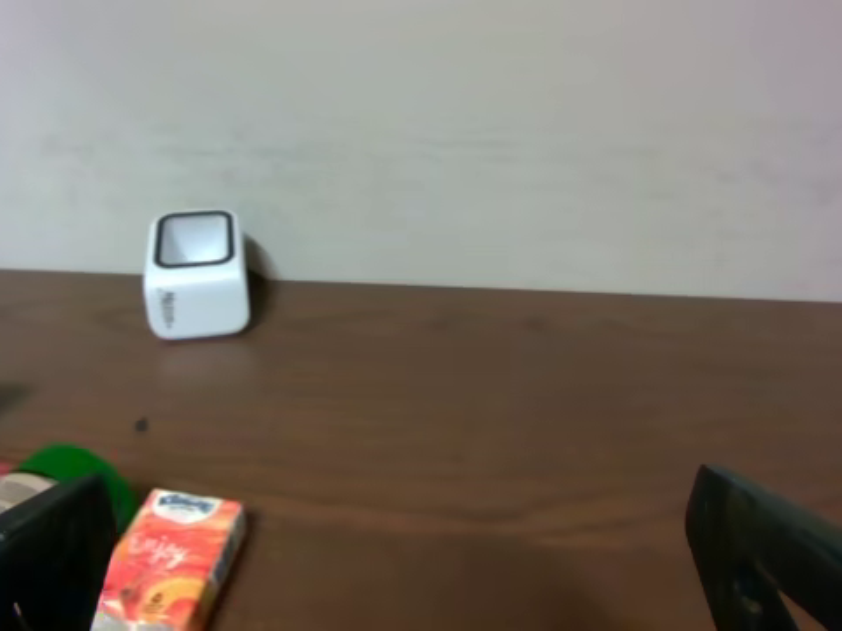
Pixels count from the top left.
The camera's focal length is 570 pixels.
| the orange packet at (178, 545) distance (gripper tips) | 225 mm. |
